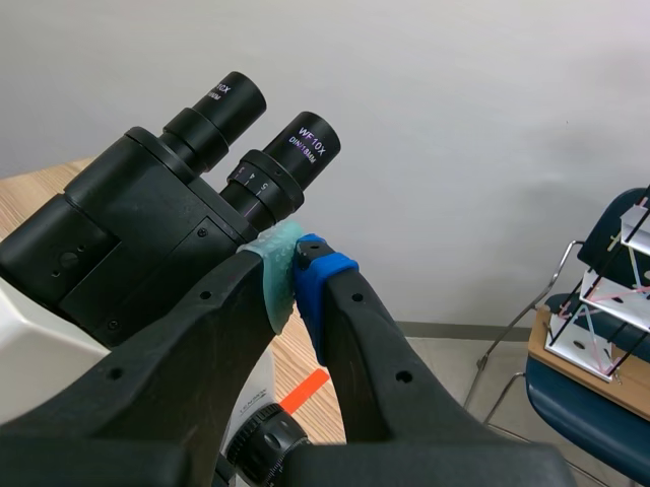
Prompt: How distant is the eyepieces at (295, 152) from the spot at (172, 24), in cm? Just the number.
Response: 89.5

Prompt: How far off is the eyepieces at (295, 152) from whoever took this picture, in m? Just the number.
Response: 0.185

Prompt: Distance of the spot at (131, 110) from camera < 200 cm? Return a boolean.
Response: True

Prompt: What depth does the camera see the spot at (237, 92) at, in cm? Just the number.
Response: 18.3

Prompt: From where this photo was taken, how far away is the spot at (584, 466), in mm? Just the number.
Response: 1264

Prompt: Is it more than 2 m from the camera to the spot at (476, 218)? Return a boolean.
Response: False

